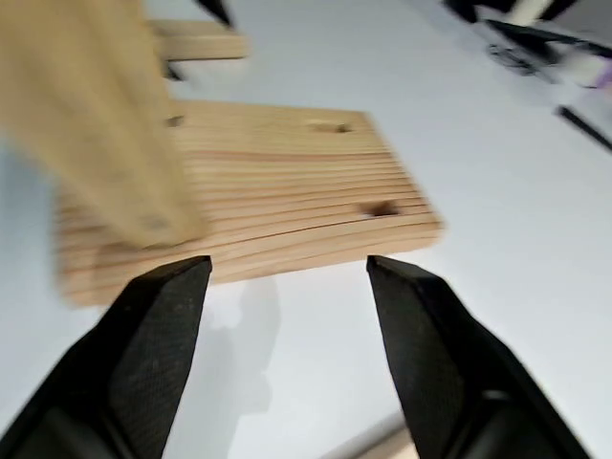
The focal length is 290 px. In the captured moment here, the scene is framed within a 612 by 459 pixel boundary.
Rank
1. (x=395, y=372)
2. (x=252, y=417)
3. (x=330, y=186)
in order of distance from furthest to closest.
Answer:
1. (x=330, y=186)
2. (x=252, y=417)
3. (x=395, y=372)

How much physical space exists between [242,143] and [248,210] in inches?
2.25

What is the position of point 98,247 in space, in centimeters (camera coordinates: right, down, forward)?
(-9.4, 0.0, 13.5)

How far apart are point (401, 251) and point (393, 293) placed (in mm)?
142

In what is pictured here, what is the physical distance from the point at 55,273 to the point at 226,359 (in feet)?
0.308

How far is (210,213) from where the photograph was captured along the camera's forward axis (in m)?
0.160

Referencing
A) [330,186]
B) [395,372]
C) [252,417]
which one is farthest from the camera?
[330,186]

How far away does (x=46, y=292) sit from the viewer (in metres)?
0.137

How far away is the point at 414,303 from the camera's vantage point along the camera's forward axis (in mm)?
68

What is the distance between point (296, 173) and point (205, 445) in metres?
0.156

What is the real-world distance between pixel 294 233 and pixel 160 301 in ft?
0.354

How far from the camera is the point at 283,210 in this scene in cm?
17.5

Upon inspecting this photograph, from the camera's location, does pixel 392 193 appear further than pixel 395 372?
Yes

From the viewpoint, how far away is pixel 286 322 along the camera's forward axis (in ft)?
0.528

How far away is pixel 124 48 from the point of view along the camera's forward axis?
7.7 cm

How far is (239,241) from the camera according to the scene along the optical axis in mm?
157

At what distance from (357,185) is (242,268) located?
102 millimetres

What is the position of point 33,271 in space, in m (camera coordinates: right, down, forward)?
(-0.129, 0.012, 0.140)

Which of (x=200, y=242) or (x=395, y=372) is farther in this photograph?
(x=200, y=242)

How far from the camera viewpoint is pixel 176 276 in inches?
3.02

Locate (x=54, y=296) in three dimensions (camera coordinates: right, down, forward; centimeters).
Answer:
(-11.6, 2.4, 13.7)

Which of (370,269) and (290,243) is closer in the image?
(370,269)

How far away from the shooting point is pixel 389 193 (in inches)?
8.27
